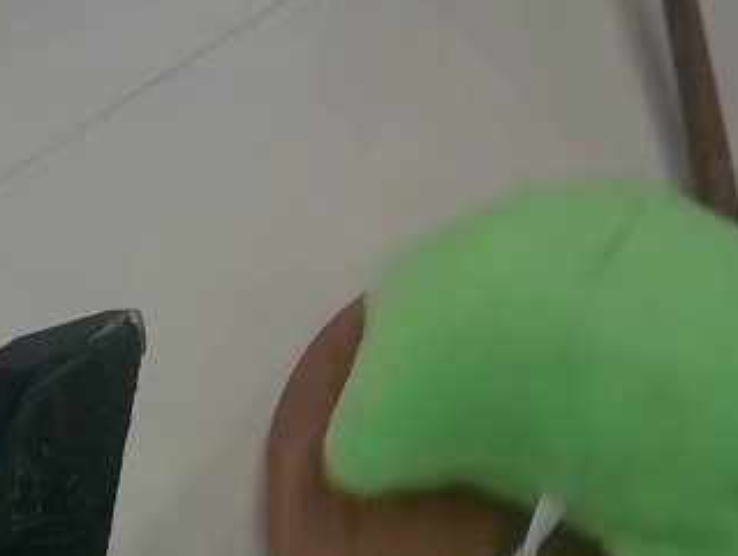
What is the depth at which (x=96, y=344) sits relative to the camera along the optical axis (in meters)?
0.089

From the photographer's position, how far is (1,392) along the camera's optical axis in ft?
0.248

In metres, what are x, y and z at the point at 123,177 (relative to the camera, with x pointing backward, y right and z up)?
(-0.275, -0.074, 0.031)

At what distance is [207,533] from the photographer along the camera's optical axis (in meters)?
0.196

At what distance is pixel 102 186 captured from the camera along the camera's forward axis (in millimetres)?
271

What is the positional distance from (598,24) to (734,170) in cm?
8.9

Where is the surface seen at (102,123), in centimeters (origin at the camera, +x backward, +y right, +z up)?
(-29.2, -8.5, 5.0)

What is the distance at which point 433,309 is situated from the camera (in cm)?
17.5

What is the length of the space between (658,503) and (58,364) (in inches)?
4.51

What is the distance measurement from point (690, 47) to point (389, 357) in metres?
0.185

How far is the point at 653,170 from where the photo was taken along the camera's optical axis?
28.6 centimetres

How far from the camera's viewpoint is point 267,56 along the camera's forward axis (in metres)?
0.322

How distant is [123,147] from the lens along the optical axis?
28.5cm

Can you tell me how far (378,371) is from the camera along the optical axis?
0.589 ft

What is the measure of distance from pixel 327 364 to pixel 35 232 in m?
0.099

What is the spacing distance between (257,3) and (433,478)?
22.5cm

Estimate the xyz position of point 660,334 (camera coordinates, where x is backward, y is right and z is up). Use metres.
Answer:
(-0.160, 0.051, -0.010)
